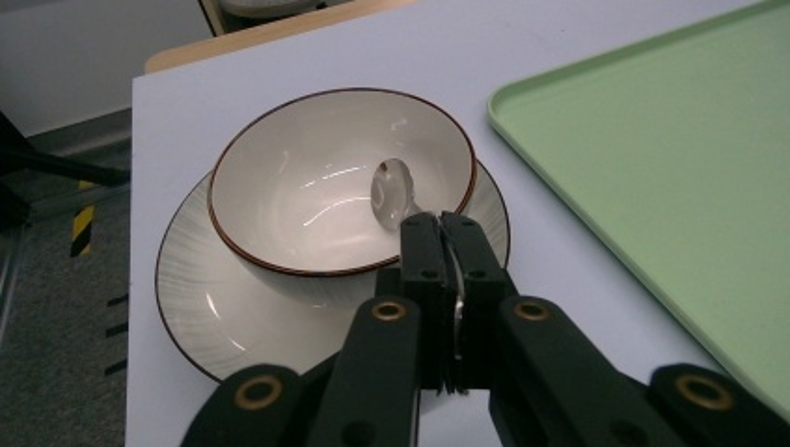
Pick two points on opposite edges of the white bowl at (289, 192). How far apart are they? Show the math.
Actual size ~ 11.4 cm
Edges: (211, 182), (474, 182)
Size in the image = 474 - 211 = 263 px
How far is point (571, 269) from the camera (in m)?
0.216
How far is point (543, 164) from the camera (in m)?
0.263
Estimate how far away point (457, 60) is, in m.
0.355
